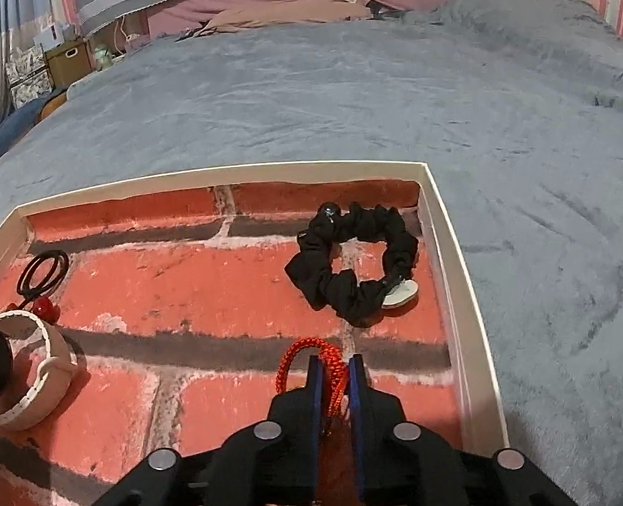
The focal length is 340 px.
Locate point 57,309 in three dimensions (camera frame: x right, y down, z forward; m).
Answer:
(-0.162, 0.031, 0.167)

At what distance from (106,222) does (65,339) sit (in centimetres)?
10.0

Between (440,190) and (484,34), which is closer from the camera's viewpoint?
(440,190)

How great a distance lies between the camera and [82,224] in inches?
8.69

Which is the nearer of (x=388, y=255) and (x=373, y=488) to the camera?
(x=373, y=488)

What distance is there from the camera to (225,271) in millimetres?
176

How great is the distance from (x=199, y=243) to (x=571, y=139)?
390mm

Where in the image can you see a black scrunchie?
(358, 269)

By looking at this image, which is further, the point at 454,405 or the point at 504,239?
the point at 504,239

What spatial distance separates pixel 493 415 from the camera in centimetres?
8.2

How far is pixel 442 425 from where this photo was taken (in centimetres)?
10.7

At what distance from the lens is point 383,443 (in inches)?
2.69

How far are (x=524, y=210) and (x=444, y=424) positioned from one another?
16.5cm

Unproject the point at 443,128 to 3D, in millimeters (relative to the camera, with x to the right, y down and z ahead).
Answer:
(123, -122, 290)

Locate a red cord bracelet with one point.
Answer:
(298,358)

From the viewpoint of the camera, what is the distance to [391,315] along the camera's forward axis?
0.147 meters

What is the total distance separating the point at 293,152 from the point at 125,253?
146mm

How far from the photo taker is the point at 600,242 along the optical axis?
17.2cm

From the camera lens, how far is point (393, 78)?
0.413m
